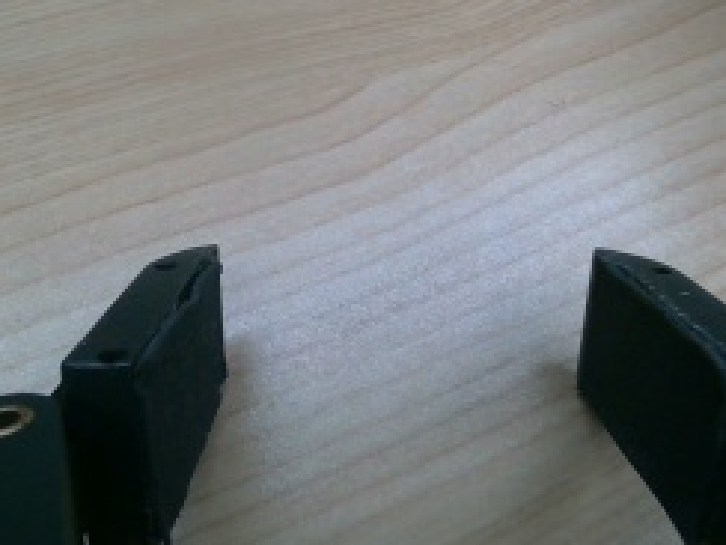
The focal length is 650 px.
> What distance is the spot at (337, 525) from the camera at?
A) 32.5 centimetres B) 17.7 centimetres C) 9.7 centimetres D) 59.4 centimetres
C) 9.7 centimetres
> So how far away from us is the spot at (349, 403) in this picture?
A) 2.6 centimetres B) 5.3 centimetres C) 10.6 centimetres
C) 10.6 centimetres
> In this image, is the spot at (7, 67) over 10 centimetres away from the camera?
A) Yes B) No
A) Yes
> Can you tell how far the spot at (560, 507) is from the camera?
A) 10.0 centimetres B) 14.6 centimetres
A) 10.0 centimetres
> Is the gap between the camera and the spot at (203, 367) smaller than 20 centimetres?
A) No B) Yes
B) Yes
